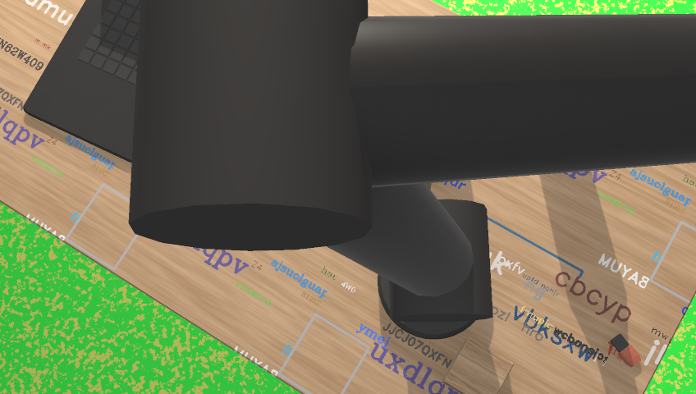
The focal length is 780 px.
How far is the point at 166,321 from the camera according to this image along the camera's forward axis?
1.564m

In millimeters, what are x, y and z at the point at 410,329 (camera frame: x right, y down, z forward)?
(71, 149, 878)

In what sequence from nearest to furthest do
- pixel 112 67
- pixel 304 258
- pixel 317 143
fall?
pixel 317 143, pixel 304 258, pixel 112 67

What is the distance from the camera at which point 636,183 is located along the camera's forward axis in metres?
0.934

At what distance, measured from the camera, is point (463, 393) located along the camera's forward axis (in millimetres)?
844

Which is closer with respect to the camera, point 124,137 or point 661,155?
point 661,155

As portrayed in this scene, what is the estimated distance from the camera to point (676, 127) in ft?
1.181

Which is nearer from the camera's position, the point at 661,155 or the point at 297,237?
the point at 297,237

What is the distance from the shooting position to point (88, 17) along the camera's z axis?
1.023 meters

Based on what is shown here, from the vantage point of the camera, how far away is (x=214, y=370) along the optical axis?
153.5cm

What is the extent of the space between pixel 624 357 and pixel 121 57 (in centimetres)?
71.5

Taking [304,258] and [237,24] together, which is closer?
[237,24]

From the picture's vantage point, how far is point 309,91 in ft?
0.952

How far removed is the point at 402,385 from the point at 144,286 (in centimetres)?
33.2

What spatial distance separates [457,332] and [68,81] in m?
0.583

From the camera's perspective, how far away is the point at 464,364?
0.844 meters

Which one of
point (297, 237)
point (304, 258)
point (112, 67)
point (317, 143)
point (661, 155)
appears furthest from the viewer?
point (112, 67)

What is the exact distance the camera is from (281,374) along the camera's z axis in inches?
35.80

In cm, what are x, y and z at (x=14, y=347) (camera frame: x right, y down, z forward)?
(-67.4, 30.4, 157.2)

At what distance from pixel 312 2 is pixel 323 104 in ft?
0.133

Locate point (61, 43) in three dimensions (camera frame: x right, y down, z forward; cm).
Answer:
(-37.3, -20.1, 101.6)

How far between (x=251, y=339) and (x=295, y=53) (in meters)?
0.674

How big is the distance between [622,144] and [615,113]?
18 millimetres
